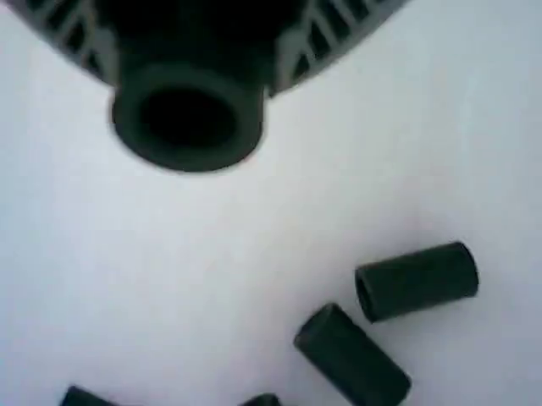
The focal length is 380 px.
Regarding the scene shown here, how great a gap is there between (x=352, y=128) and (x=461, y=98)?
0.249 ft

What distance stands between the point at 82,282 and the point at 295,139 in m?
0.20

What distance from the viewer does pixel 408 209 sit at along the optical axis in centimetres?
26.9

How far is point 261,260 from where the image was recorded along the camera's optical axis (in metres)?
0.28

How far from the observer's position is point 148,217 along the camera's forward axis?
0.953 ft

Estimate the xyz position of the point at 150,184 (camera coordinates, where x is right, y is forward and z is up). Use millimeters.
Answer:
(-87, 291, 9)

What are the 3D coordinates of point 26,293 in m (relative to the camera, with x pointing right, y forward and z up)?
(-0.187, 0.301, -0.075)

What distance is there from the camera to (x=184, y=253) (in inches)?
11.30

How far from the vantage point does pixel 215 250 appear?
284 millimetres

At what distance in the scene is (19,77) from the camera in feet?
1.00

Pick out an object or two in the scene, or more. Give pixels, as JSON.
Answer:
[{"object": "black sleeve", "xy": [187, 118]}]

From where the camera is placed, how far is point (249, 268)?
28.1cm

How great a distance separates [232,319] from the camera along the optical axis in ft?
0.93

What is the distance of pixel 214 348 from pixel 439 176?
202mm

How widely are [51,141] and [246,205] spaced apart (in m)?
0.16
